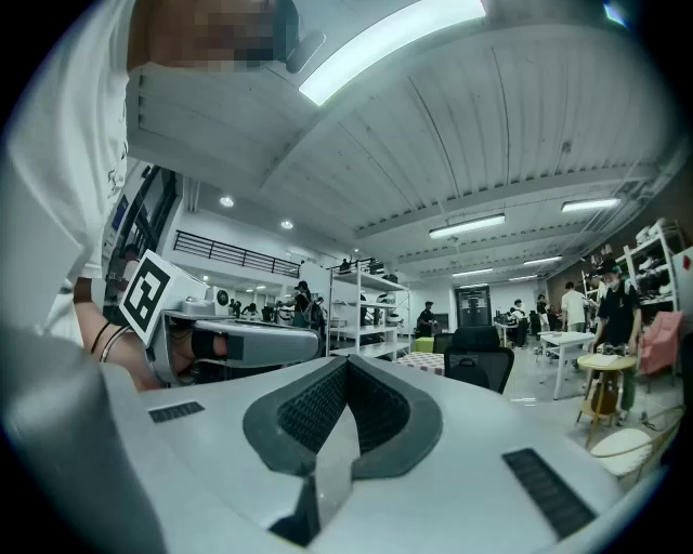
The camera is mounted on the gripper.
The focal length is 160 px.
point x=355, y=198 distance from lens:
234 cm
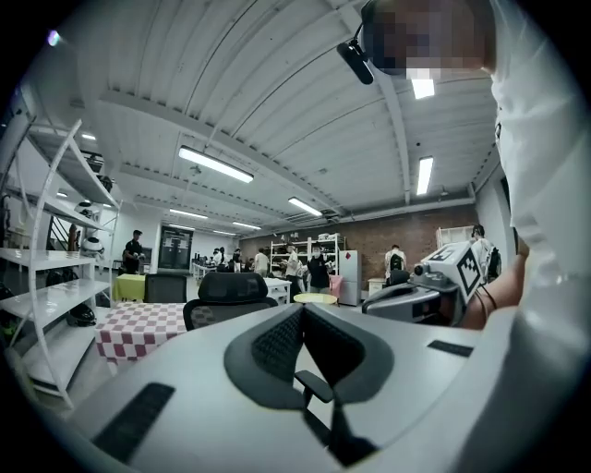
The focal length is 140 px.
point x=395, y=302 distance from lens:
14 cm
